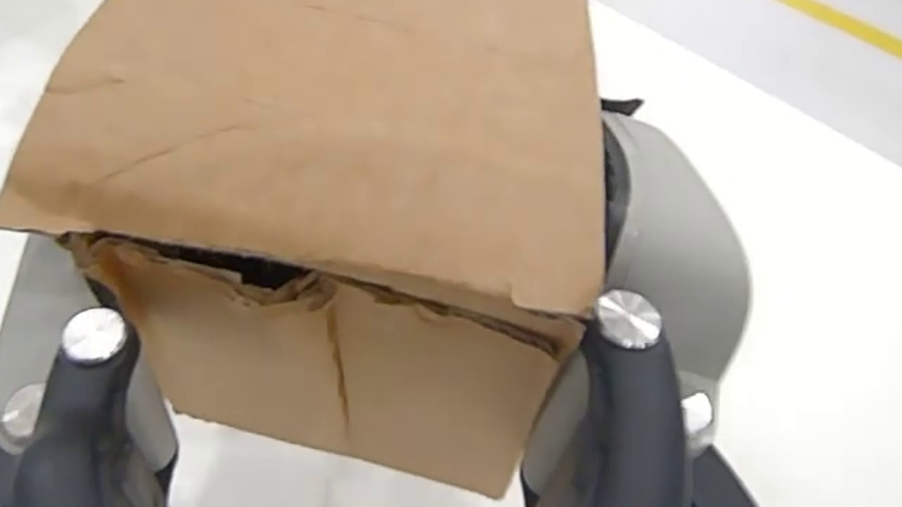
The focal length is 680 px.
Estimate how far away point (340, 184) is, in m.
0.085
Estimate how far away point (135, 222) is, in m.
0.087
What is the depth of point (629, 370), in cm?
7.6
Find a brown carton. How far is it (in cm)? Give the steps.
Location: (328, 167)
Edge pixels: (42, 97), (603, 249)
Size in pixels = √((603 − 42)² + (249 − 97)²) = 581 px
True size ≈ 7.8 cm
Distance from the camera = focal length × true size / size in pixels = 680 × 7.8 / 581 = 9.1 cm
